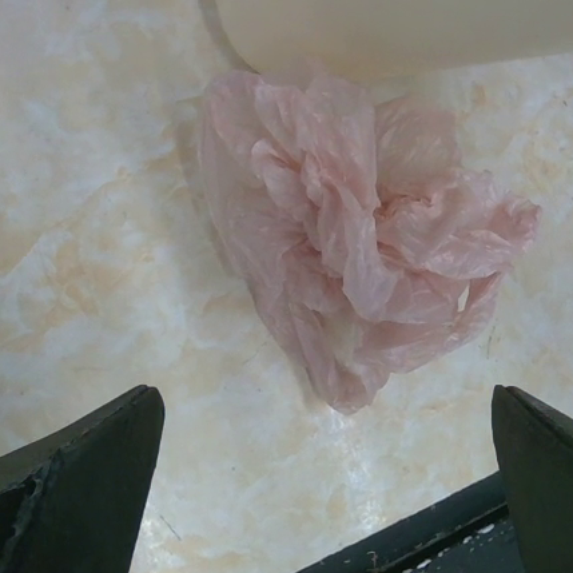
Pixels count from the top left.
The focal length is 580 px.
How should I move, left or right, to get my gripper in line with the bag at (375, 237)? I'd say right.
I'd like the distance from the camera to the bag. Use millimetres. The camera is 276 millimeters from the bag.
